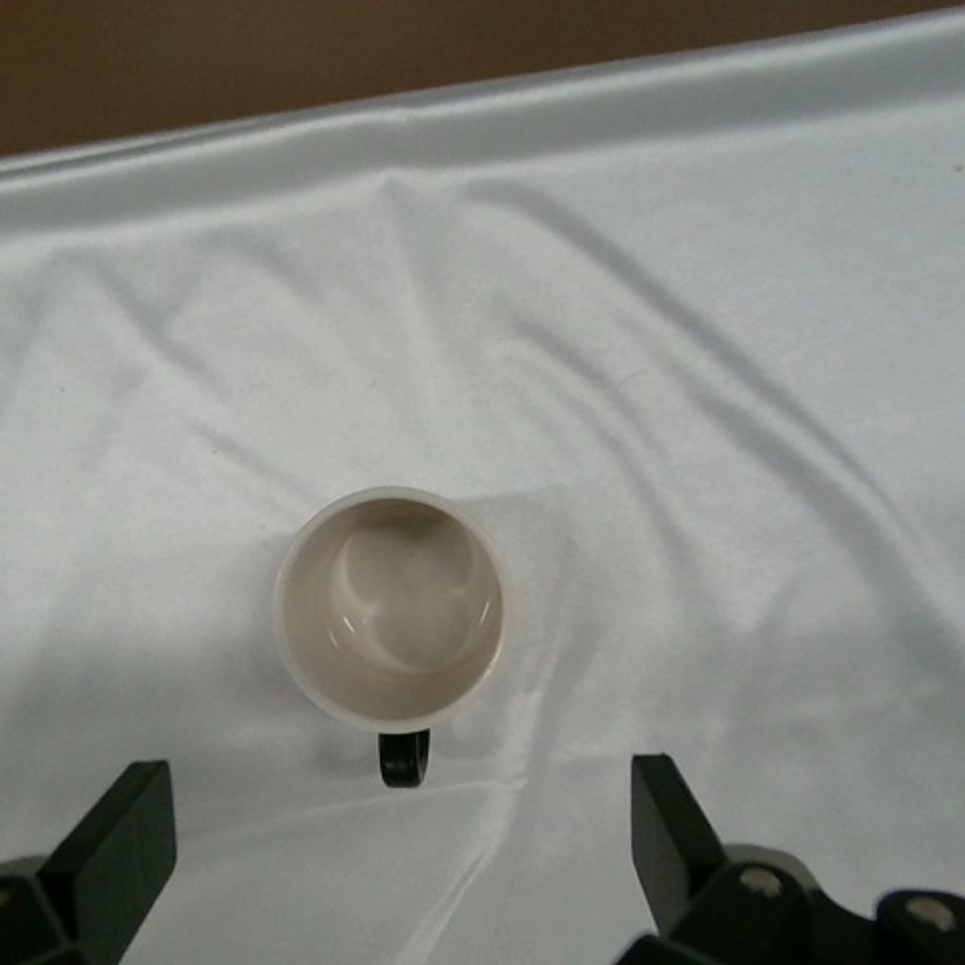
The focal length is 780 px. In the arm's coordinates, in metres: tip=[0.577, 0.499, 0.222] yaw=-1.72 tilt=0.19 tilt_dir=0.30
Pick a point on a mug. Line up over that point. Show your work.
Mug: at (393, 608)
Going straight down, the gripper lands at: (468, 632)
Error right in the image ≈ -0.037 m
Error up in the image ≈ 0.012 m
Image right, in the arm's axes = (cos(yaw), sin(yaw)) = (cos(-1.72), sin(-1.72)) = (-0.149, -0.989)
Image up, in the arm's axes = (-sin(yaw), cos(yaw)) = (0.989, -0.149)
Move = error right * image right + error up * image up = -0.037 * (-0.149, -0.989) + 0.012 * (0.989, -0.149) = (0.017, 0.035) m
Goal = tip + move = (0.577, 0.499) + (0.017, 0.035) = (0.594, 0.534) m
Length of the move = sqrt(0.017^2 + 0.035^2) = 0.039 m
Already lined up (within 0.02 m)? 0.039 >= 0.02, so no
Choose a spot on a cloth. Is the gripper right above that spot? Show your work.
Cloth: at (775, 403)
Going straight down, the gripper lands at: (468, 632)
Error right in the image ≈ 0.152 m
Error up in the image ≈ 0.109 m
Image right, in the arm's axes = (cos(yaw), sin(yaw)) = (cos(-1.72), sin(-1.72)) = (-0.149, -0.989)
Image up, in the arm's axes = (-sin(yaw), cos(yaw)) = (0.989, -0.149)
Move = error right * image right + error up * image up = 0.152 * (-0.149, -0.989) + 0.109 * (0.989, -0.149) = (0.085, -0.167) m
Goal = tip + move = (0.577, 0.499) + (0.085, -0.167) = (0.662, 0.332) m
Length of the move = sqrt(0.085^2 + (-0.167)^2) = 0.187 m
Lined up (within 0.02 m)? 0.187 >= 0.02, so no
